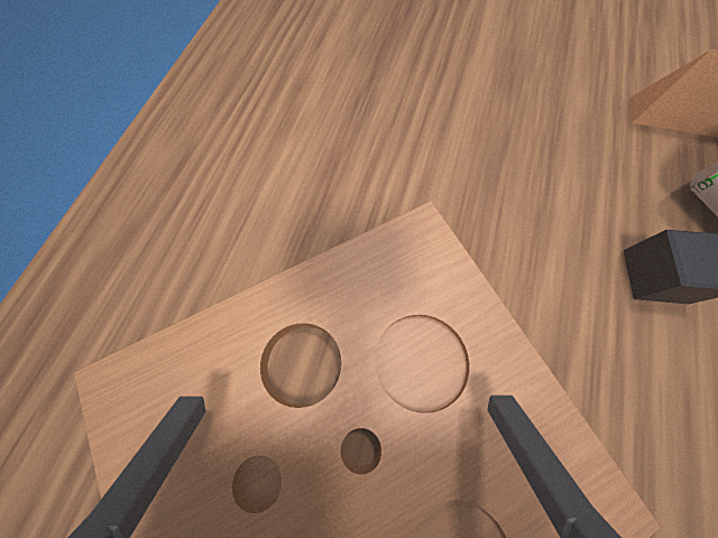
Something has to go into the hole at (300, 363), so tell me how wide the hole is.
Roughly 3.8 centimeters
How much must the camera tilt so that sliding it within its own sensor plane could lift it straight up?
Roughly 70°
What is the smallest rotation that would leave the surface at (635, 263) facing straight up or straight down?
Roughly 90°
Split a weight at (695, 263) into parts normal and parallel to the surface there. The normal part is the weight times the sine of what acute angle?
Roughly 90°
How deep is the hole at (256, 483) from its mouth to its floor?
Roughly 0.5 centimeters
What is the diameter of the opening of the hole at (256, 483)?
Roughly 2.0 centimeters
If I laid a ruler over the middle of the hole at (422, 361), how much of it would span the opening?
Roughly 4.4 centimeters
